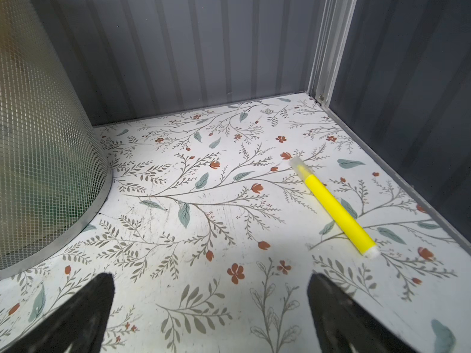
1. left or right for the bin located at <13, 150>
Use a full sentence.
With respect to the fingers, the bin located at <13, 150> is located on the left.
2. camera image wise should i go up or down to be aiming at the bin located at <13, 150>
Use a full sentence.
Judging by the wrist camera, the tool tip reaches alignment with the bin located at <13, 150> by moving up.
3. Going 7 cm along the direction the fingers point: short of the bin located at <13, 150> still? (Y/N)
Y
